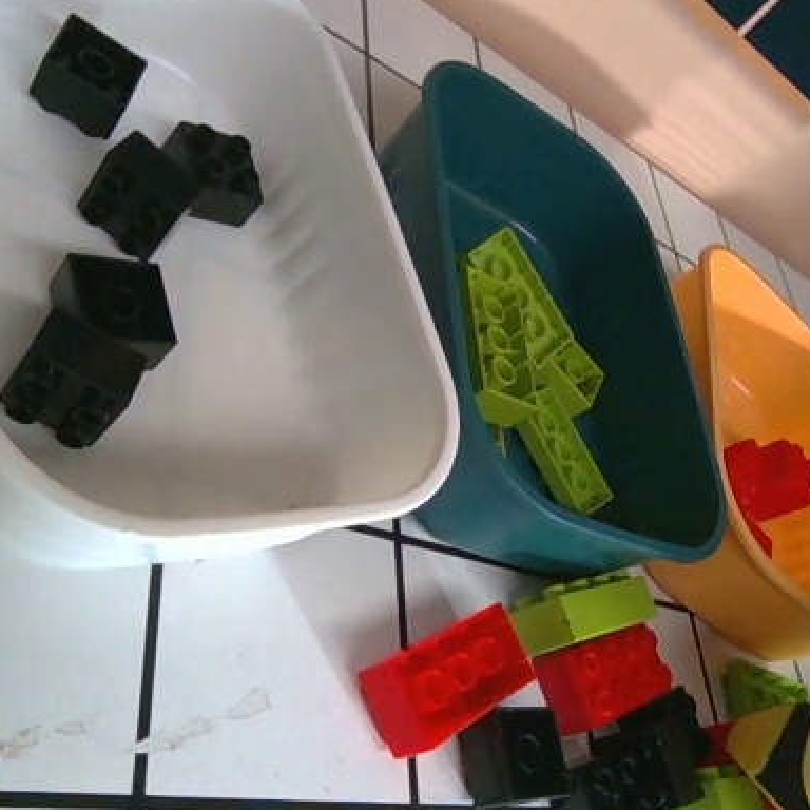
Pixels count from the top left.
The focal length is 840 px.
Once the picture is given a quarter turn to the right, is the square black brick at x=85, y=76 positioned higher or lower than the oblong lime green brick at x=587, y=608?

Higher

If the oblong lime green brick at x=587, y=608 were spun around to face directly away from the square black brick at x=85, y=76, which side of the picture would it be facing, left or right?

Right

Taking image rows numbered from the bottom, is the row of the oblong lime green brick at x=587, y=608 minus the row of the square black brick at x=85, y=76 positive or negative?

Negative

